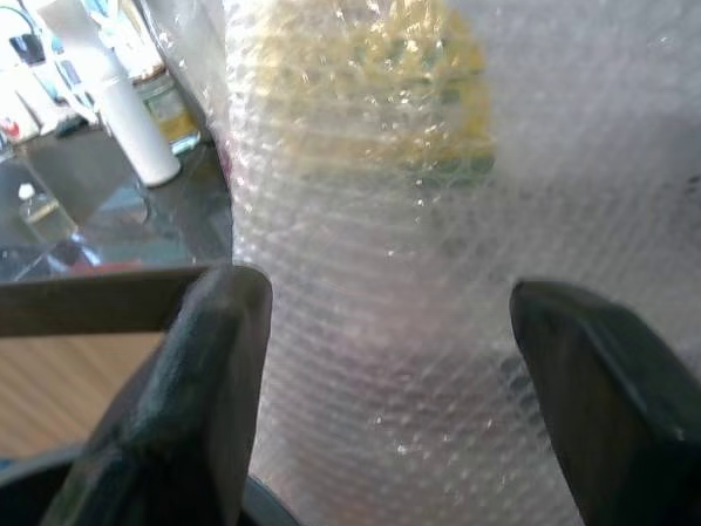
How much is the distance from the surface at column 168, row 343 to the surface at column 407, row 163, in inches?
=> Close to 3.4in.
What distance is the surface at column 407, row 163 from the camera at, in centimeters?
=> 13.4cm from the camera.
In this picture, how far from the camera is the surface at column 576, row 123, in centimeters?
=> Around 12.8cm.
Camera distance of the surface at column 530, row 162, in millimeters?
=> Roughly 134mm.
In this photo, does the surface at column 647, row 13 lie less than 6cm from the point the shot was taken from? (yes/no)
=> No.
